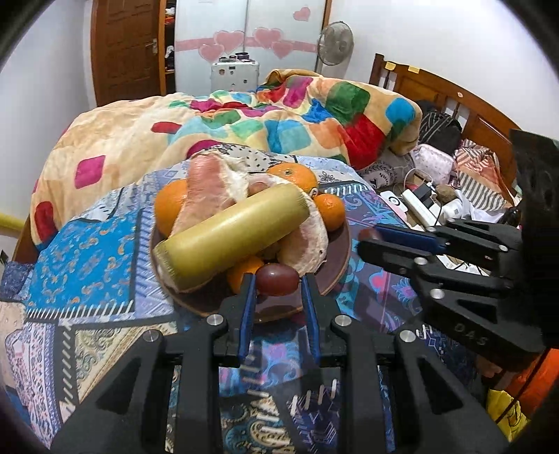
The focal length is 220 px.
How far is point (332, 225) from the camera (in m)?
0.199
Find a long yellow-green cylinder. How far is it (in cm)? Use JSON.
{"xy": [232, 232], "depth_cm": 13.1}
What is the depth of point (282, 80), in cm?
89.3
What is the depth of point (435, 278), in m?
0.090
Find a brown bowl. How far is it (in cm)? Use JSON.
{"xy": [335, 276], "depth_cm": 16.6}
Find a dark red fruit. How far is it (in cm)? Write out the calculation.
Pixel: (277, 278)
Edges: (277, 263), (277, 296)
Span in pixels = 296 - 263 = 33 px
True span ≈ 1.9 cm
Depth = focal length × true span / span in pixels = 220 × 1.9 / 33 = 12.7 cm
